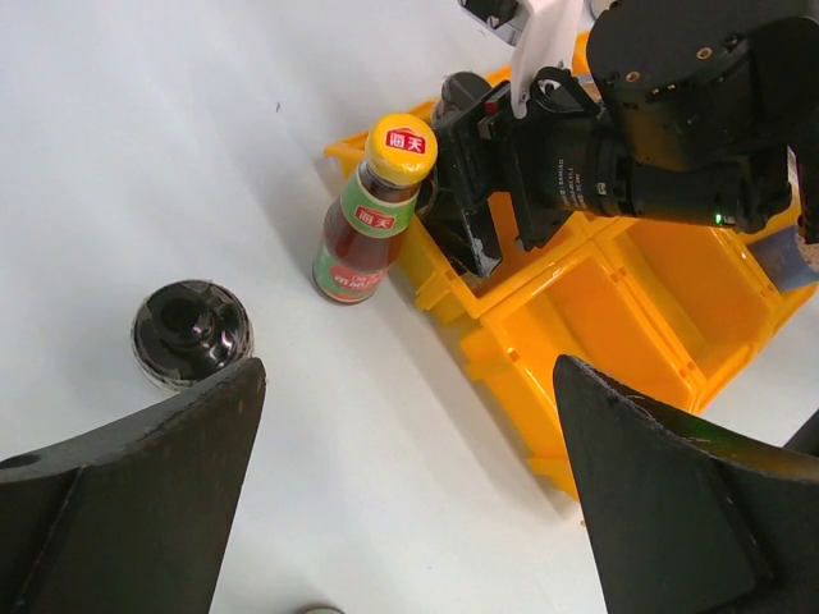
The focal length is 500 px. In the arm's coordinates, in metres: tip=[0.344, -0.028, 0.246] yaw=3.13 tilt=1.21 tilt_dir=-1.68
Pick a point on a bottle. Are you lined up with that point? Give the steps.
Bottle: at (367, 218)
Spot straight below the gripper: (331, 431)
Offset right in the image ≈ 0.002 m
Offset up in the image ≈ 0.102 m
Image right, in the arm's axes = (cos(yaw), sin(yaw)) = (cos(3.13), sin(3.13)) = (-1.000, 0.012)
Image up, in the arm's axes = (-sin(yaw), cos(yaw)) = (-0.012, -1.000)
Move = offset right × image right + offset up × image up = 0.002 × (-1.000, 0.012) + 0.102 × (-0.012, -1.000) = (-0.003, -0.102) m
Target = tip + move = (0.344, -0.028) + (-0.003, -0.102) = (0.341, -0.130) m
Length of the move = √((-0.003)² + (-0.102)²) = 0.102 m
Lined up (within 0.02 m)? 0.102 ≥ 0.02, so no
